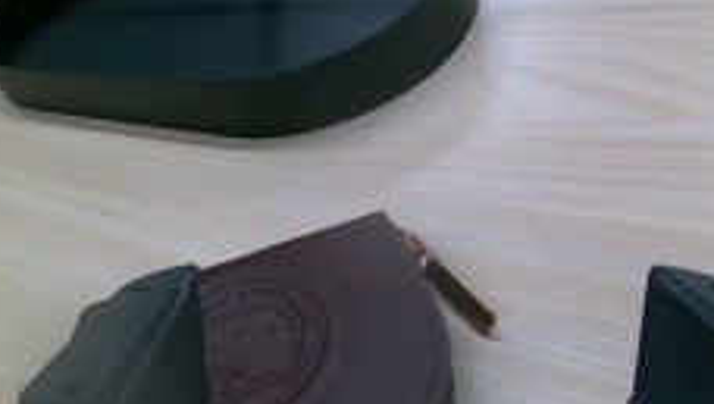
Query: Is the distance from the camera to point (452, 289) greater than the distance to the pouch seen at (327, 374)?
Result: Yes
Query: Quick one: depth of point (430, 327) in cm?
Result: 16.7 cm
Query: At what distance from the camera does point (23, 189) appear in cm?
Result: 31.5 cm
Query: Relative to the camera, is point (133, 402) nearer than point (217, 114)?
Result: Yes
